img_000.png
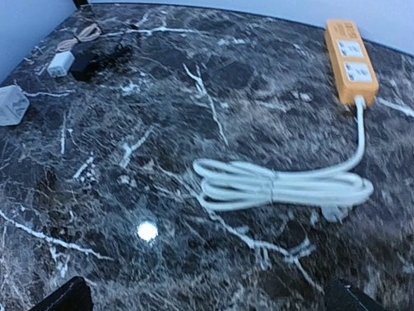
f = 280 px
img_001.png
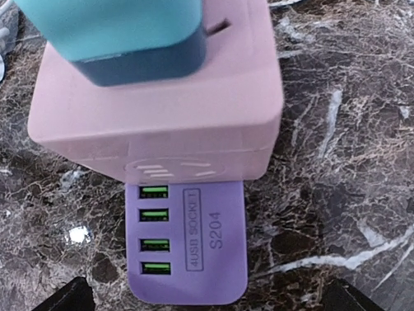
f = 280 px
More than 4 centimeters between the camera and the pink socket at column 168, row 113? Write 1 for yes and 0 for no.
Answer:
1
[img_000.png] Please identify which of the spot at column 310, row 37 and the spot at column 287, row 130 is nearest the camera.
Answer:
The spot at column 287, row 130.
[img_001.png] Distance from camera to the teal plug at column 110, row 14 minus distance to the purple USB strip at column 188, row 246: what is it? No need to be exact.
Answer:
-7 centimeters.
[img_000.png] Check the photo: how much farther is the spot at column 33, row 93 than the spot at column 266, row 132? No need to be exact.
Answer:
15 centimeters.
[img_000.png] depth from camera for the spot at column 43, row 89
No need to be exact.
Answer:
48 centimeters.
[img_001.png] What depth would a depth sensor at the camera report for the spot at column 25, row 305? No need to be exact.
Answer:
14 centimeters.
